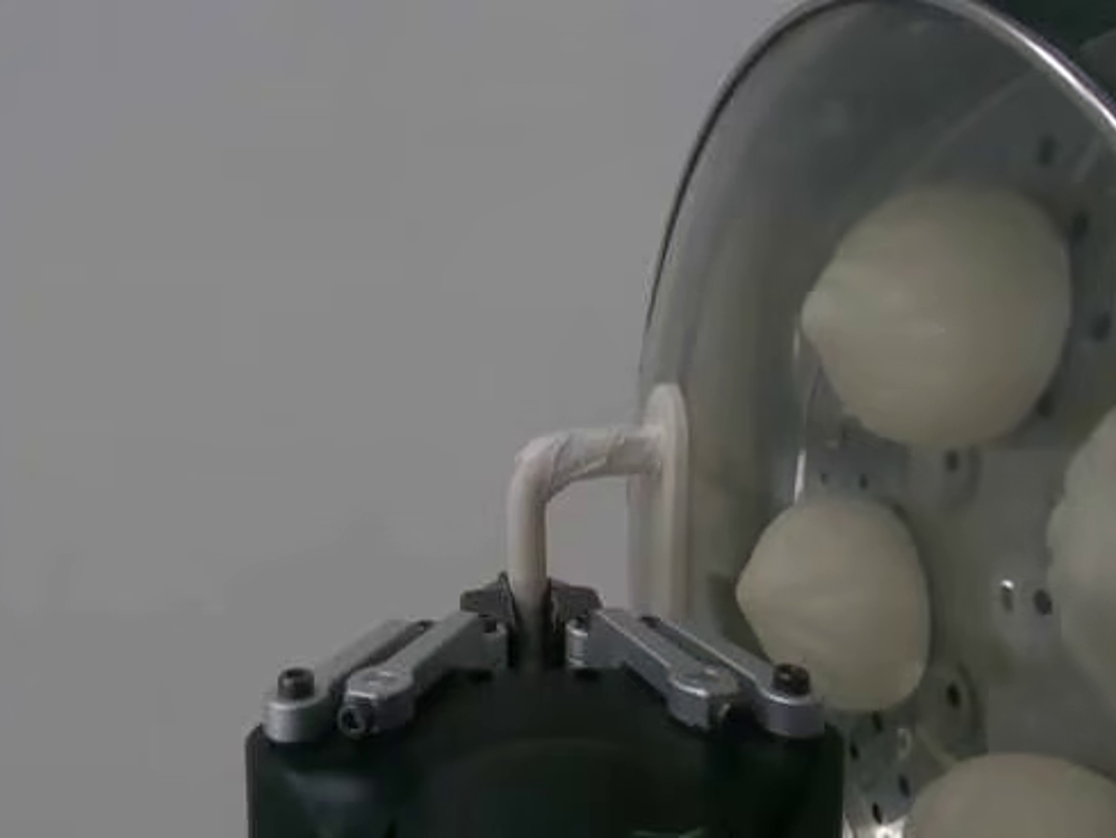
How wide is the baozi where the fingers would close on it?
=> 6.6 centimetres
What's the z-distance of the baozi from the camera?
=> 19.9 centimetres
